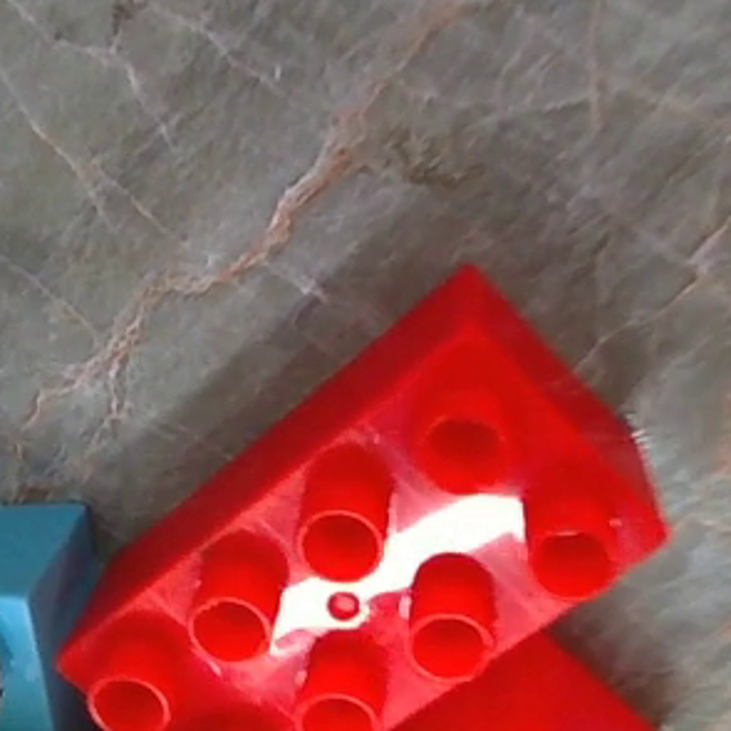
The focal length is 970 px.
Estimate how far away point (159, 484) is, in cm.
12.3
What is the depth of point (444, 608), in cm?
9.8
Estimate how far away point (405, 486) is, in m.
0.100
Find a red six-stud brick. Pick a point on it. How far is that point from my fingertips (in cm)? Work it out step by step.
Where the fingertips would meet: at (393, 641), depth: about 9.3 cm
Red six-stud brick: at (367, 583), depth: about 10.4 cm
Forward = object depth - fingertip depth = 10.4 - 9.3 = 1.1 cm
Right of the fingertips: about -0.3 cm
Down from the fingertips: about -0.2 cm
Straight-line distance = sqrt(forward^2 + right^2 + down^2) = sqrt(1.1^2 + (-0.3)^2 + (-0.2)^2) = 1.2 cm
